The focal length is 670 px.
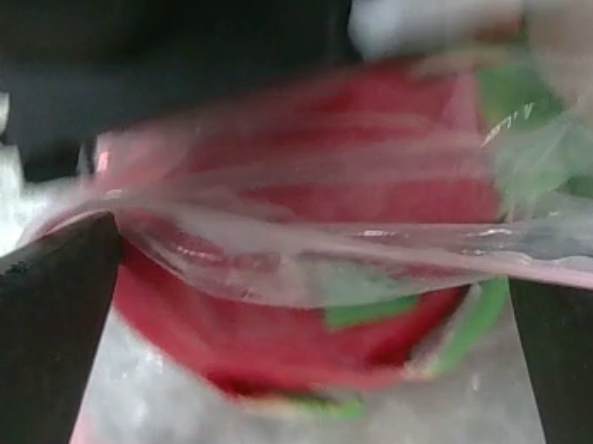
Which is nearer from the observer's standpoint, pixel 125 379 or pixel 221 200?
pixel 221 200

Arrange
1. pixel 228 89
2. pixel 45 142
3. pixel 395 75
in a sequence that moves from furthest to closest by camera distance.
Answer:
pixel 395 75, pixel 45 142, pixel 228 89

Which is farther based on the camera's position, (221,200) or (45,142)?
(221,200)

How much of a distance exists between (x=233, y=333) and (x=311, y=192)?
0.139 feet

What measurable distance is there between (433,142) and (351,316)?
4.6cm

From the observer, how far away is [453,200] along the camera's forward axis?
0.451 ft

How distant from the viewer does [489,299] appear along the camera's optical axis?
17.7cm

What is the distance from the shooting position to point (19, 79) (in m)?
0.11

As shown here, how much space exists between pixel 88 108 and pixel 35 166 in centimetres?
2.4

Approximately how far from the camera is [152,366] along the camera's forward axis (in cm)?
24.1

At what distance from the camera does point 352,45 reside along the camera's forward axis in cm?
7.0

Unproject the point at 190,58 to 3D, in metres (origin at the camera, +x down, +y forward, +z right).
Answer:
(-0.020, 0.083, -0.013)

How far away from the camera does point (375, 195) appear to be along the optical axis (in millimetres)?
138

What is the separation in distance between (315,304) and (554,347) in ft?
0.18

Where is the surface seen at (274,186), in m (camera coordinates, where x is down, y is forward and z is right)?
(-0.008, 0.142, -0.005)

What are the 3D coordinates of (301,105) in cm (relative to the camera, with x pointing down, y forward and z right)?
(-2.4, 13.6, 0.1)

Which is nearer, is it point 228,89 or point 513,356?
point 228,89

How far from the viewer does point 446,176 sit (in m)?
0.14

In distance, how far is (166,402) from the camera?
0.24 m

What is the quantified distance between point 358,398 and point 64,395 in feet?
0.35

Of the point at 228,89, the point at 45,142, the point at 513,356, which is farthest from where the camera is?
the point at 513,356

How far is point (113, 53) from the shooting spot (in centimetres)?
8.5
